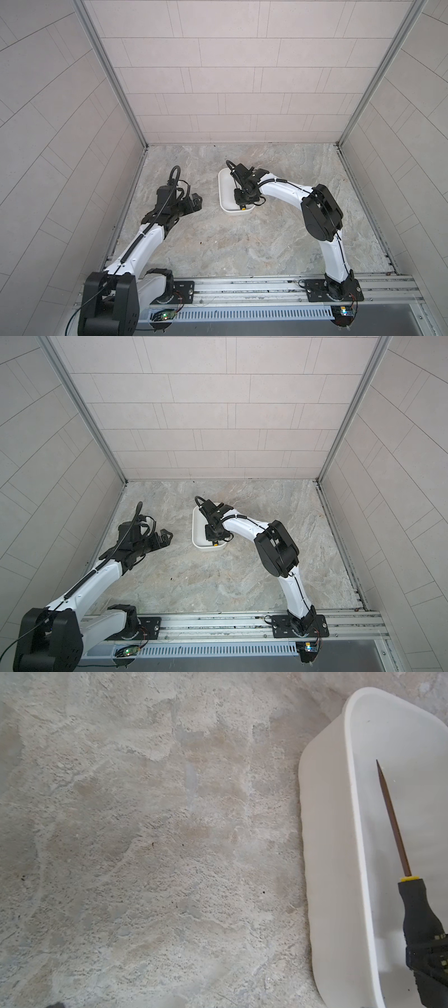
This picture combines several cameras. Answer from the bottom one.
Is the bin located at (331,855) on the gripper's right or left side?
right
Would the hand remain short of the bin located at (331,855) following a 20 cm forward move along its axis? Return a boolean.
false
